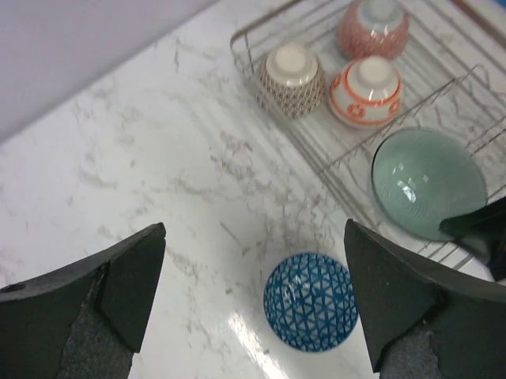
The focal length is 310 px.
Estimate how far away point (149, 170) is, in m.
0.490
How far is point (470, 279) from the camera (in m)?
0.081
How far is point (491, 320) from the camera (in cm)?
5.5
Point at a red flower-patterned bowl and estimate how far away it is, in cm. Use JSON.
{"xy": [373, 28], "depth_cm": 46.2}
